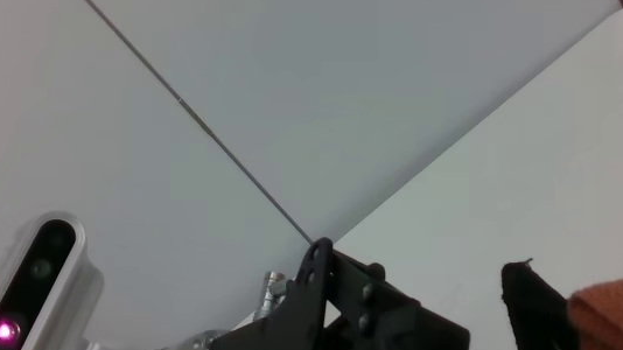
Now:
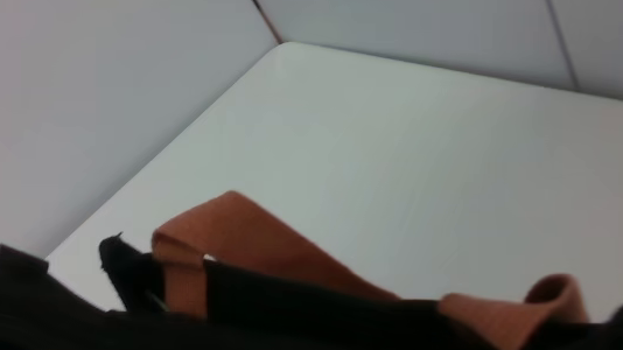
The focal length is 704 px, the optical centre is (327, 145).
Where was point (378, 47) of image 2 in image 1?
out of view
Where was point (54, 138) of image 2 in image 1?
[371, 105]
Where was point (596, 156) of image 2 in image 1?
out of view
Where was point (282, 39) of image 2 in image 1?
out of view
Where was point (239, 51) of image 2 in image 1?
[575, 14]
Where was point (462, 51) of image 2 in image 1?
out of view
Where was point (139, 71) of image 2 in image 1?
[461, 37]
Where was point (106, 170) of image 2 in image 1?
[419, 141]
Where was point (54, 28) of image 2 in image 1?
out of view
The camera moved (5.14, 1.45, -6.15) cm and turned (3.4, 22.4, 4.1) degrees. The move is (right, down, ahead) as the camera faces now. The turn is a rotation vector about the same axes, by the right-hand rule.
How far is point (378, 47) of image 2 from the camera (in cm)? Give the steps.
Match in image 1: out of view, so can't triangulate
Depth by eye: about 71.6 cm
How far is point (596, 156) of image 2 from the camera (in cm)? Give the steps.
Match in image 1: out of view, so can't triangulate
Depth by eye: about 49.3 cm
